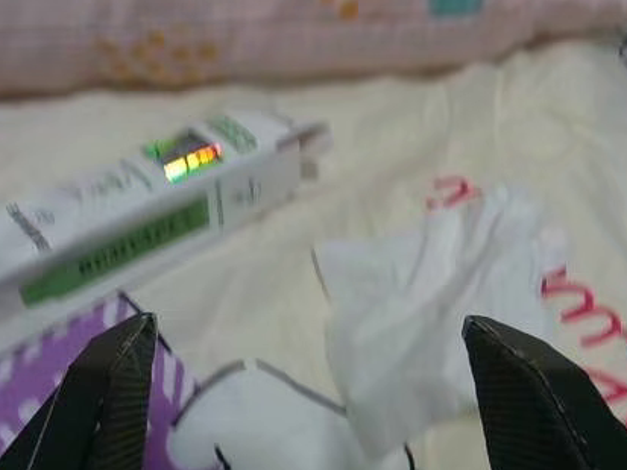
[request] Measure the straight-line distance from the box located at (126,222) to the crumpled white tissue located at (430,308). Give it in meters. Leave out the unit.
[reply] 0.117
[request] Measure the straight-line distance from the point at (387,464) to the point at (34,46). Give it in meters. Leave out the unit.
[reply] 0.205
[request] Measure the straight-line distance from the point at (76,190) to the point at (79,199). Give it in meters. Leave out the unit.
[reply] 0.006
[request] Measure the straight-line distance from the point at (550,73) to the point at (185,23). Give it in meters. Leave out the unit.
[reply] 0.233
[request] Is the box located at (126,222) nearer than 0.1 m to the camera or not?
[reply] no
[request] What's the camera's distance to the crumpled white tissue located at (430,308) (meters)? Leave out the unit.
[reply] 0.235
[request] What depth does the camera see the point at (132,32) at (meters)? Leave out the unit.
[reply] 0.245
